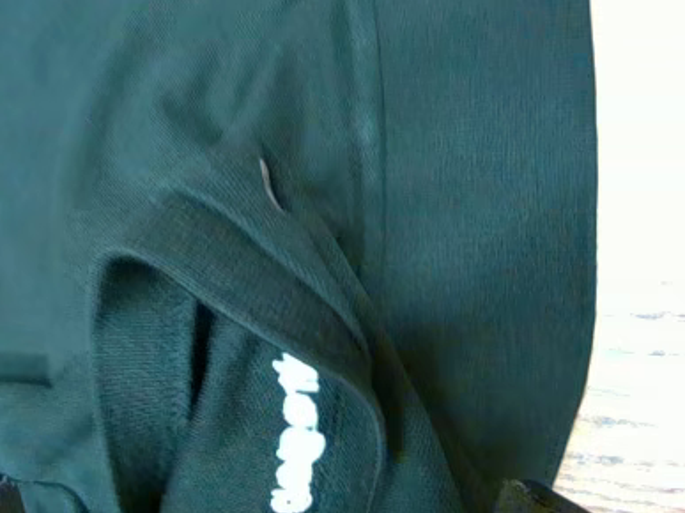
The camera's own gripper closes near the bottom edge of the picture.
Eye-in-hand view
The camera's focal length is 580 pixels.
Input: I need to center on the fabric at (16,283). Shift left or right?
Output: Left.
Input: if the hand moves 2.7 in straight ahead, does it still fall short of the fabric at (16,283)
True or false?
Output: True.
